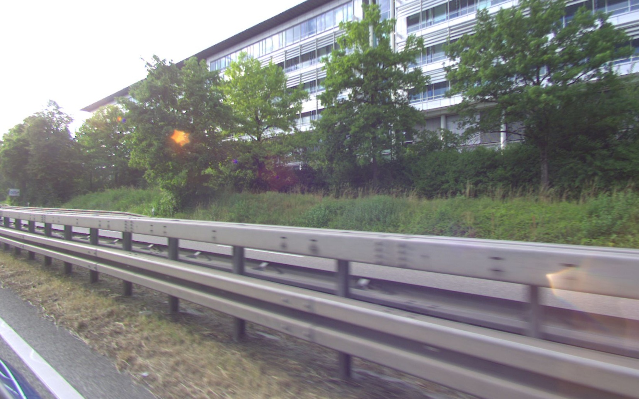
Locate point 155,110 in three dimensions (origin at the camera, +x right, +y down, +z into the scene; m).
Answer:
(-11.21, -5.92, 26.21)

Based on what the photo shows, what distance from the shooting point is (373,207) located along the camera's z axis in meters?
18.5

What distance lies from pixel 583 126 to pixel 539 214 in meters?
10.6

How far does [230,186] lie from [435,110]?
66.0 ft

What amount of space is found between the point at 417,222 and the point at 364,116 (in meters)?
8.88

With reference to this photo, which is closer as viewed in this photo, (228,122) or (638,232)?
(638,232)

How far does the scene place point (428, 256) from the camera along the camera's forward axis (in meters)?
11.1

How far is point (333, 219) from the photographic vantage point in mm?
19393

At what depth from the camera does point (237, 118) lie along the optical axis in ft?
102

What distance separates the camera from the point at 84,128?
55468 millimetres

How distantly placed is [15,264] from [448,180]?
20.1 metres

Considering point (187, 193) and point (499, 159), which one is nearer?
point (499, 159)

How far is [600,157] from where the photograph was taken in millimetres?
18567

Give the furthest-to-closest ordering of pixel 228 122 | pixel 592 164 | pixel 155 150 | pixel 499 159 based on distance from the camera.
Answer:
1. pixel 228 122
2. pixel 155 150
3. pixel 499 159
4. pixel 592 164

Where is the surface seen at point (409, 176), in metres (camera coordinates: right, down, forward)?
(5.65, -1.41, 24.10)

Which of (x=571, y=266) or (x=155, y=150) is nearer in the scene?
(x=571, y=266)

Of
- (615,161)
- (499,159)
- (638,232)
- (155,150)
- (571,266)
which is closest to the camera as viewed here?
(571,266)

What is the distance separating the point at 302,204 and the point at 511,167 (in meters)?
11.6

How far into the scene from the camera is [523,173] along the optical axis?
20220mm

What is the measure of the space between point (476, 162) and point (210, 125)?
58.1 ft

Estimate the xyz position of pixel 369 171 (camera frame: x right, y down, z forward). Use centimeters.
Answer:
(358, -193, 2718)

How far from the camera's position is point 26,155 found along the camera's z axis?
53.4m

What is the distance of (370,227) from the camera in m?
17.6
